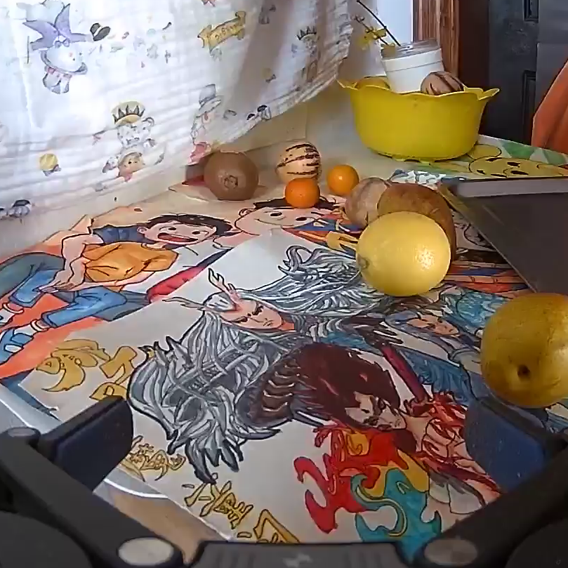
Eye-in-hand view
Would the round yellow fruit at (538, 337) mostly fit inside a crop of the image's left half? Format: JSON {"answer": "no"}
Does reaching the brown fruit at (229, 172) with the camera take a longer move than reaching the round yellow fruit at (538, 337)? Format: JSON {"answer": "yes"}
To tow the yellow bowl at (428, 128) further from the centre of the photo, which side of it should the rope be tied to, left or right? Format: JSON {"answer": "right"}
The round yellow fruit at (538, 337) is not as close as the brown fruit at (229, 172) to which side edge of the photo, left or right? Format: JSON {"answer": "left"}
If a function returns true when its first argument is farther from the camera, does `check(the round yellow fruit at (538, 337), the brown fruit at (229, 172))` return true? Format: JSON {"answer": "no"}
